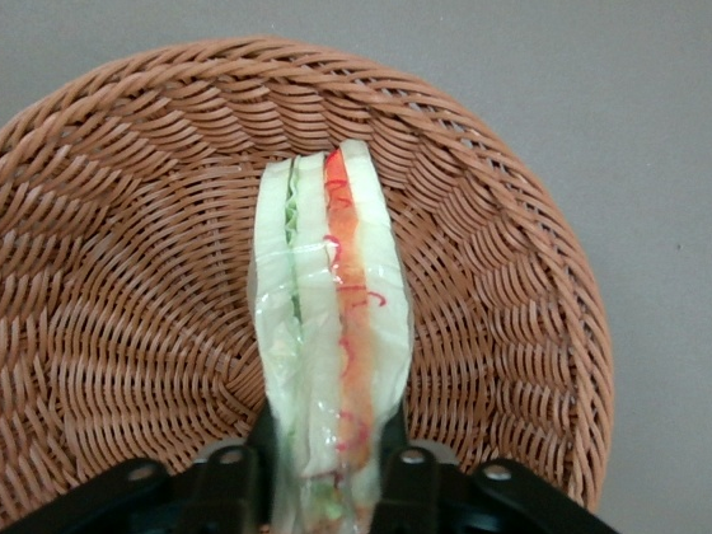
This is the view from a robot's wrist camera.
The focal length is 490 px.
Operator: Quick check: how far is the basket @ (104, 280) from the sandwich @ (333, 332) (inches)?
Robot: 5.9
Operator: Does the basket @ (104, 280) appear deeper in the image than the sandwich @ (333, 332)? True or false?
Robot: True.
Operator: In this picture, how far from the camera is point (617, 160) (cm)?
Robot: 24.2
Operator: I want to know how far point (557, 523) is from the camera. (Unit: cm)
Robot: 9.2
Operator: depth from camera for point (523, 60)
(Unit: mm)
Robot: 238
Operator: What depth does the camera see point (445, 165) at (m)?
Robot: 0.199
